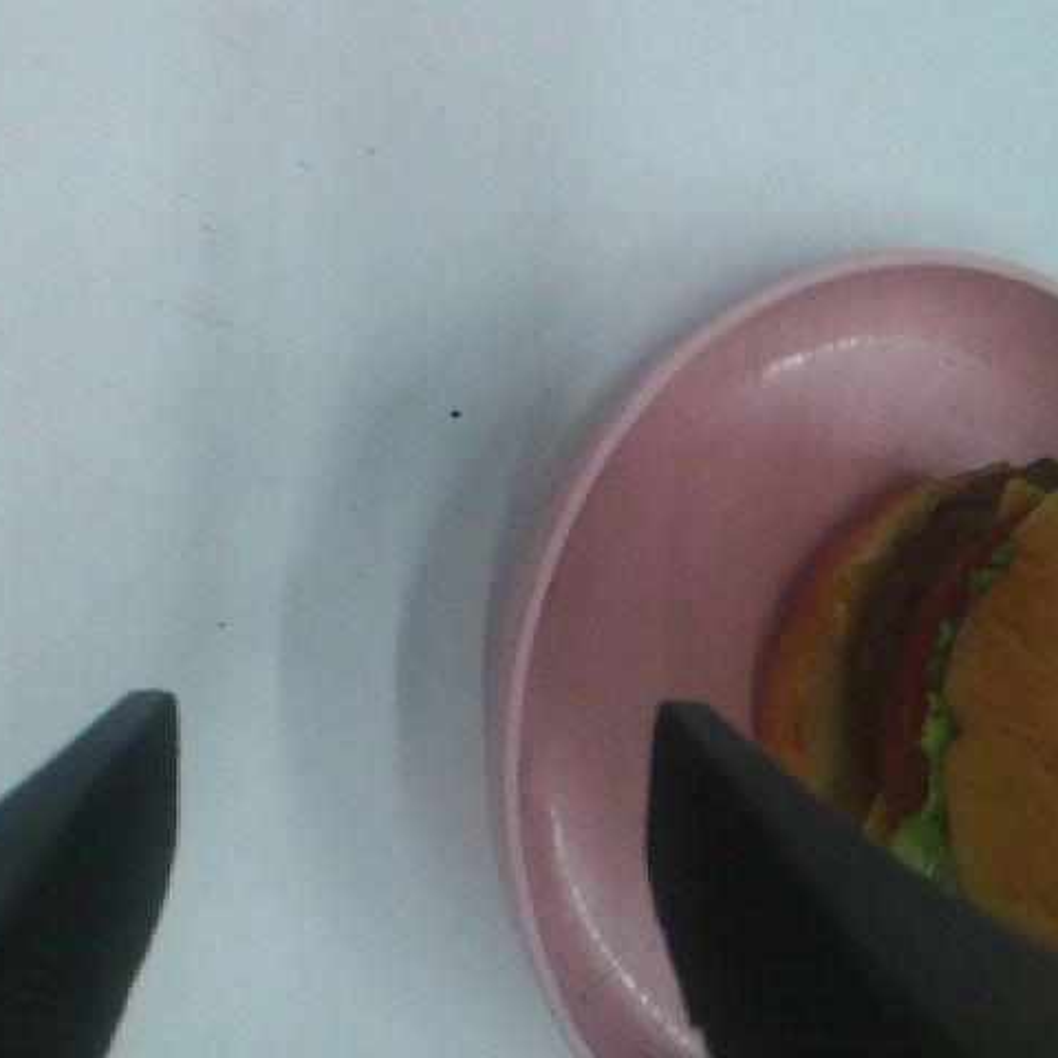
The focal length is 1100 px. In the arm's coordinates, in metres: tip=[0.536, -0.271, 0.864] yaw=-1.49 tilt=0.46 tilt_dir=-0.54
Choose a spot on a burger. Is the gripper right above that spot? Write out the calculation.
Burger: pixel (1028, 702)
Spot straight below the gripper: (270, 646)
Gap right in the picture ≈ 0.119 m
Gap up in the picture ≈ -0.004 m
Picture right, in the arm's axes = (cos(yaw), sin(yaw)) = (cos(-1.49), sin(-1.49)) = (0.081, -0.997)
Picture up, in the arm's axes = (-sin(yaw), cos(yaw)) = (0.997, 0.081)
Move = gap right * picture right + gap up * picture up = 0.119 * (0.081, -0.997) + (-0.004) * (0.997, 0.081) = (0.006, -0.119) m
Goal = tip + move = (0.536, -0.271) + (0.006, -0.119) = (0.542, -0.390) m
Distance to move = sqrt(0.006^2 + (-0.119)^2) = 0.119 m
Lined up (within 0.02 m)? 0.119 >= 0.02, so no
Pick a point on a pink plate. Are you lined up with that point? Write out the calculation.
Pink plate: pixel (693, 532)
Spot straight below the gripper: (270, 646)
Gap right in the picture ≈ 0.093 m
Gap up in the picture ≈ 0.023 m
Picture right, in the arm's axes = (cos(yaw), sin(yaw)) = (cos(-1.49), sin(-1.49)) = (0.081, -0.997)
Picture up, in the arm's axes = (-sin(yaw), cos(yaw)) = (0.997, 0.081)
Move = gap right * picture right + gap up * picture up = 0.093 * (0.081, -0.997) + 0.023 * (0.997, 0.081) = (0.030, -0.091) m
Goal = tip + move = (0.536, -0.271) + (0.030, -0.091) = (0.566, -0.362) m
Distance to move = sqrt(0.030^2 + (-0.091)^2) = 0.096 m
Lined up (within 0.02 m)? 0.096 >= 0.02, so no
